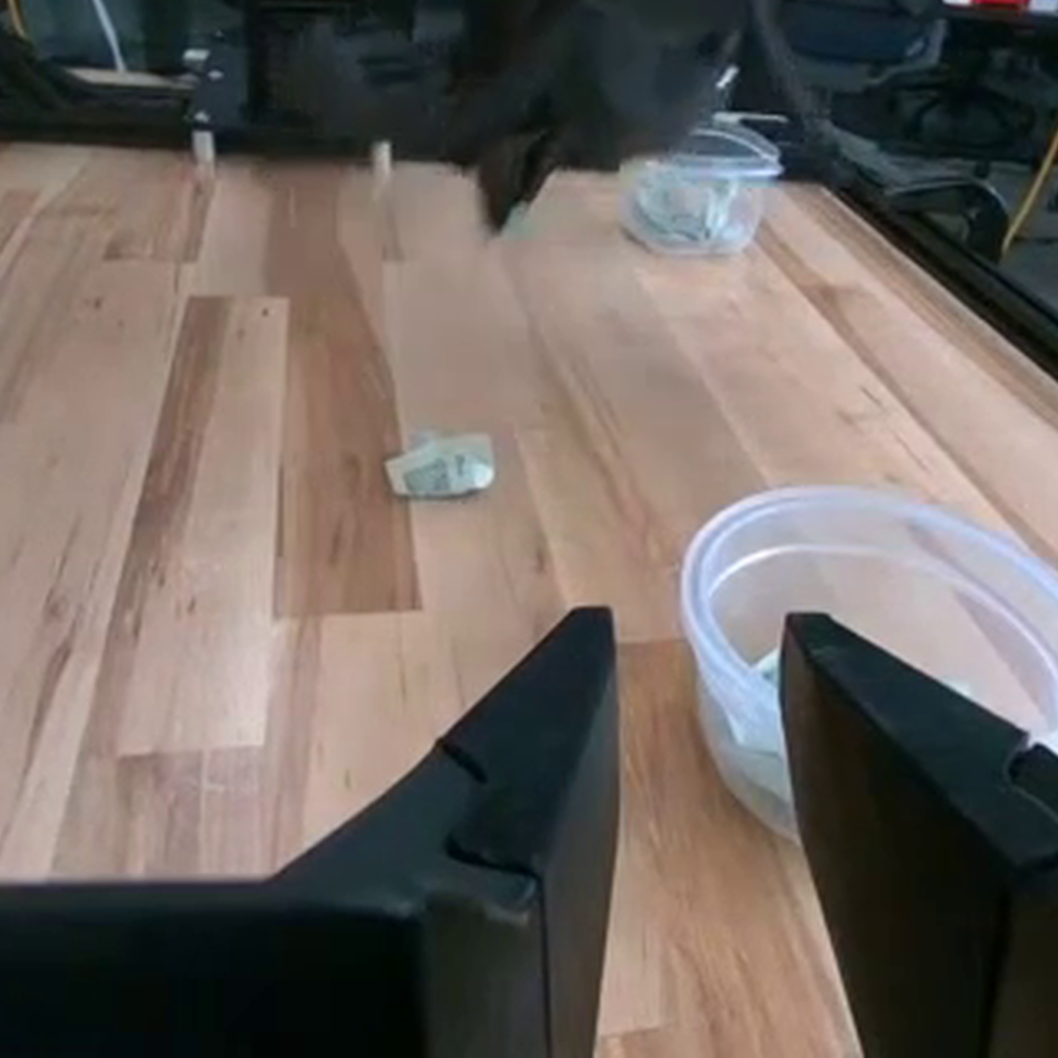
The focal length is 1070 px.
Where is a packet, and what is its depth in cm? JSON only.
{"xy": [436, 469], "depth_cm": 40.2}
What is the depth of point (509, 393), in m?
0.466
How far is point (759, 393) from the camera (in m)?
0.496
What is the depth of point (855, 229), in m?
0.721
